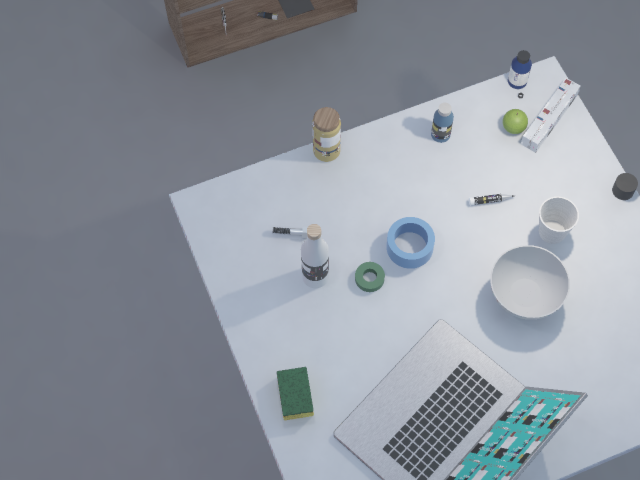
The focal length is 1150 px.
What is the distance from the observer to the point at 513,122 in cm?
270.4

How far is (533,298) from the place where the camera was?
8.386 feet

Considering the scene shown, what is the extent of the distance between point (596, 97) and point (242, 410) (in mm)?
1575

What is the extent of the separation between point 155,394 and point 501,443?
1366mm

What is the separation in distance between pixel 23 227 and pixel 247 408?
94.0 cm

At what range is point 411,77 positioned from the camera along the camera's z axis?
152.56 inches

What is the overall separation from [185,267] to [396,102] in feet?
2.961

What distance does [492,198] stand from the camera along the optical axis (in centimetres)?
265.3

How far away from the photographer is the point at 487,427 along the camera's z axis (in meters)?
2.419

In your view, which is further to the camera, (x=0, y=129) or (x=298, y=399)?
(x=0, y=129)

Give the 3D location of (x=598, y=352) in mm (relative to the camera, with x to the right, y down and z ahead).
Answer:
(606, 245, 2503)

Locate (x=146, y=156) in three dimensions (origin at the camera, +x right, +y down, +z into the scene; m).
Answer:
(-0.565, -0.272, 3.749)

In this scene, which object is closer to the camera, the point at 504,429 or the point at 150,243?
the point at 504,429

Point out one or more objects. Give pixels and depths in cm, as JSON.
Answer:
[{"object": "laptop", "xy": [453, 415], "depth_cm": 243.0}, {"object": "bottle", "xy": [442, 123], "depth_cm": 266.6}]

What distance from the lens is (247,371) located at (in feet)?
8.174

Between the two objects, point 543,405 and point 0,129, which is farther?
point 0,129

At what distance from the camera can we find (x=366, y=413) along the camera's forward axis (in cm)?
243.5

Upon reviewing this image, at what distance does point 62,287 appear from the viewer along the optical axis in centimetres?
354.6
